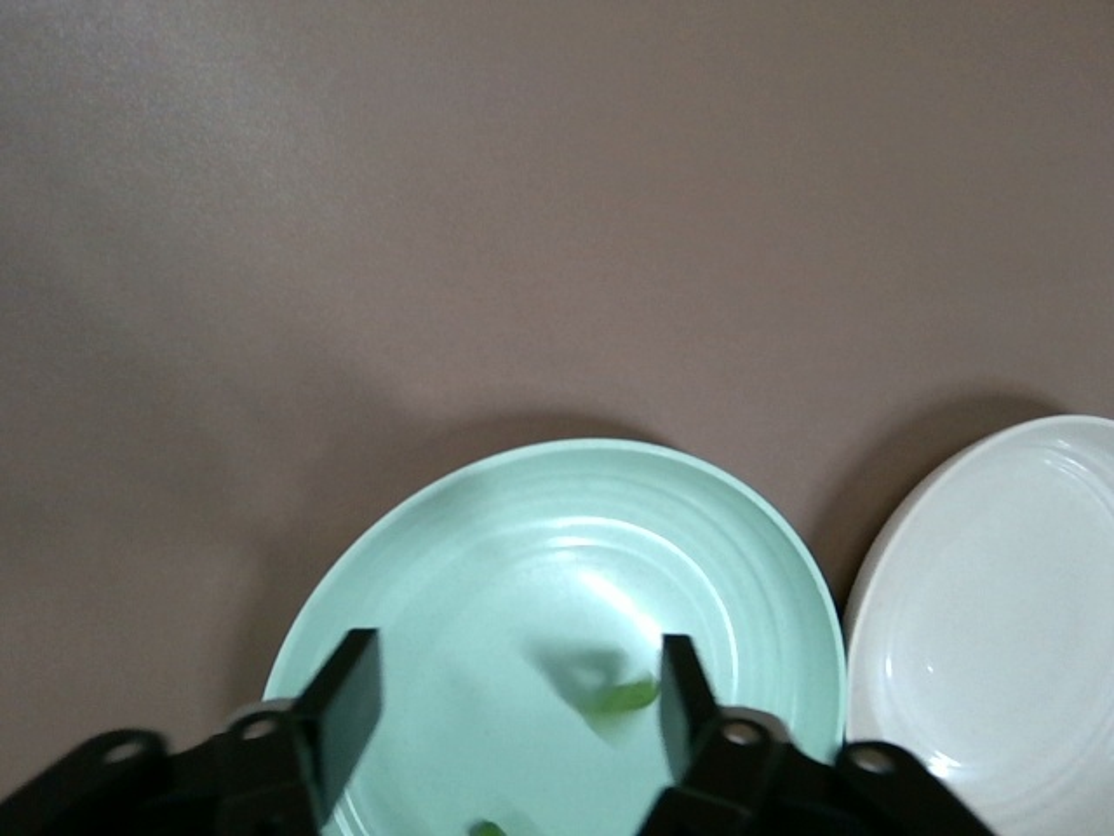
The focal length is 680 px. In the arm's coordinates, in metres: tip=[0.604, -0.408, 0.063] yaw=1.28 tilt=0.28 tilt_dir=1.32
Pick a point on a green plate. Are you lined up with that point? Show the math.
Green plate: at (524, 584)
Going straight down, the gripper lands at: (478, 598)
Gap right in the image: about 0.016 m
Gap up in the image: about 0.003 m
Image right, in the arm's axes = (cos(yaw), sin(yaw)) = (cos(1.28), sin(1.28)) = (0.287, 0.958)
Image up, in the arm's axes = (-sin(yaw), cos(yaw)) = (-0.958, 0.287)
Move = gap right * image right + gap up * image up = 0.016 * (0.287, 0.958) + 0.003 * (-0.958, 0.287) = (0.002, 0.016) m
New position = tip + move = (0.604, -0.408) + (0.002, 0.016) = (0.606, -0.392) m
Distance to move = sqrt(0.002^2 + 0.016^2) = 0.016 m
Lined up (within 0.02 m)? 0.016 < 0.02, so yes
